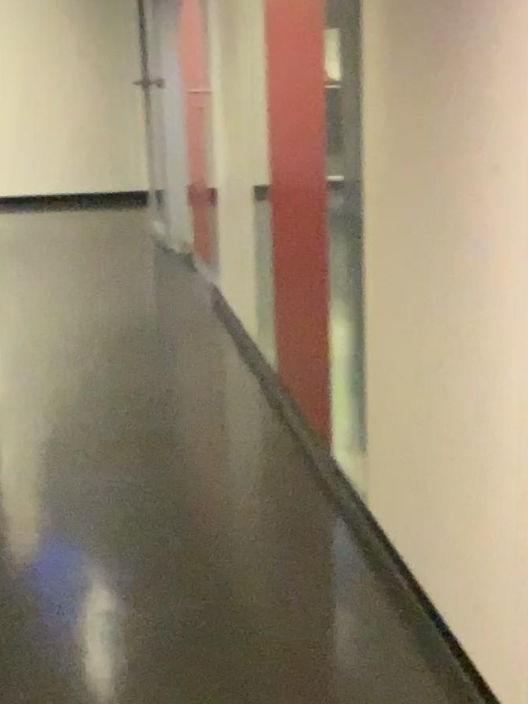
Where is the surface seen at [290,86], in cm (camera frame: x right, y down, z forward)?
(9, -86, 419)

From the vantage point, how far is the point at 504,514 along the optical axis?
2.24 meters

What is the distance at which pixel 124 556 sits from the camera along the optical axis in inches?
130

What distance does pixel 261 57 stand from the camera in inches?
181

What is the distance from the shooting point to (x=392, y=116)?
289cm

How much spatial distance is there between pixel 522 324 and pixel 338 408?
168 centimetres

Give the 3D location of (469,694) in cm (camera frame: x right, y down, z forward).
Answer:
(41, 68, 251)

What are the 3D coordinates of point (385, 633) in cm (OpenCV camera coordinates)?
(27, 63, 281)

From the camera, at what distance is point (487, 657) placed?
7.73 ft

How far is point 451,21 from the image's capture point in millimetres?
2372

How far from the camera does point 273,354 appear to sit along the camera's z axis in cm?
454

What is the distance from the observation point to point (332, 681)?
8.50 ft

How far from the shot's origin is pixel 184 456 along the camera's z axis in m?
4.13

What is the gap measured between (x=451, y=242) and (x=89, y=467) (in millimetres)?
1919
